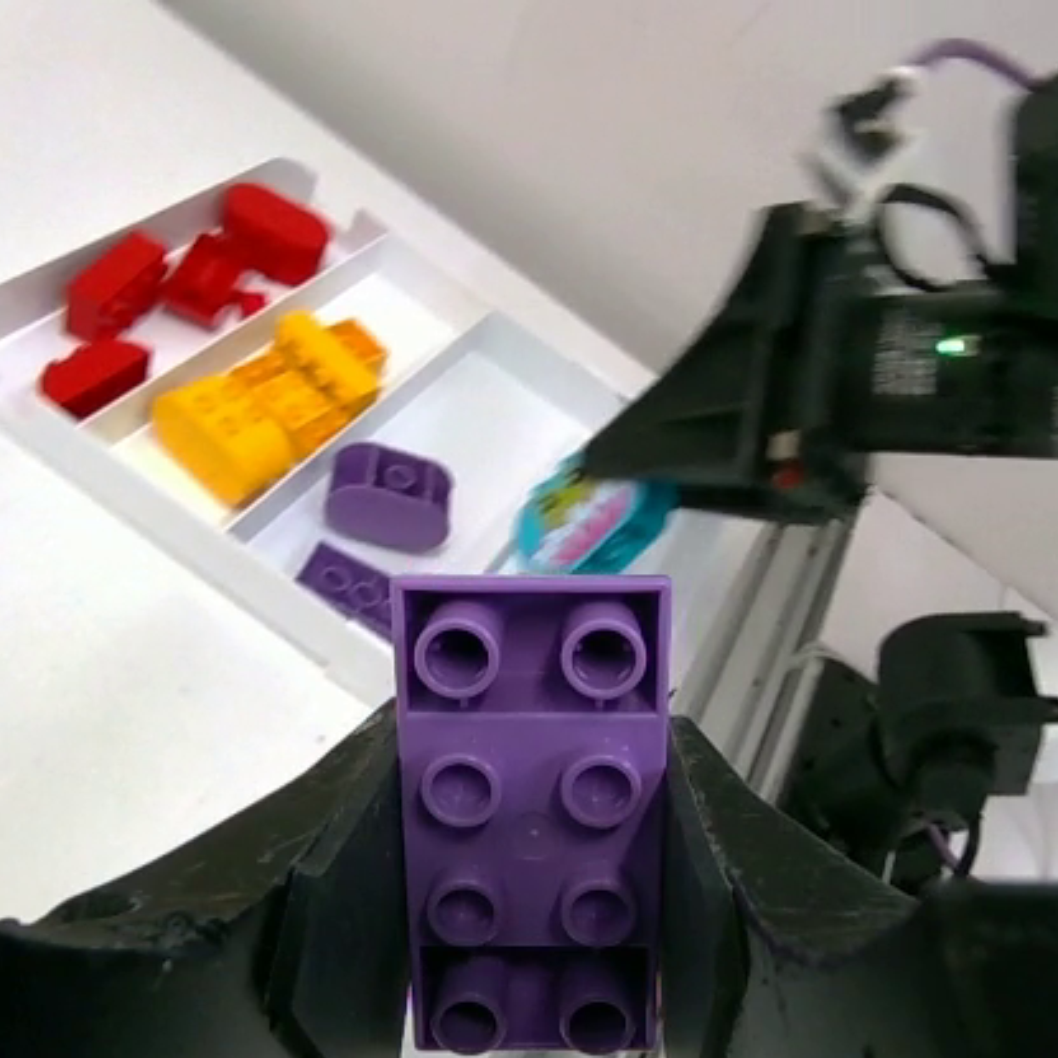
Before I do anything, I need to know how wide the small yellow plastic brick at <209, 425> is. (Unit: inches) Tell me briefly.
2.4 in or so.

Distance from the purple lego at <532, 675> to the purple brick at <362, 591>, in inches? Answer in a sentence.
That's roughly 14.5 in.

Estimate the distance between the camera and the tray at <487, 400>. (Unit: inches) Tell me briefly.
24.4 in from the camera.

